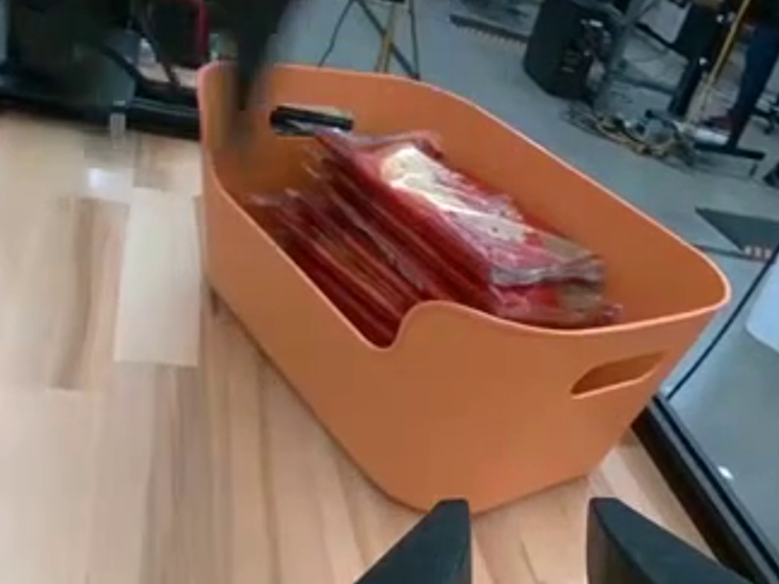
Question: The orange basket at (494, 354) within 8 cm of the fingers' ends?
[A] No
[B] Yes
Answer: [A] No

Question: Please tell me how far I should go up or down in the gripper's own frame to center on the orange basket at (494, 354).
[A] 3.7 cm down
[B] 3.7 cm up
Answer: [A] 3.7 cm down

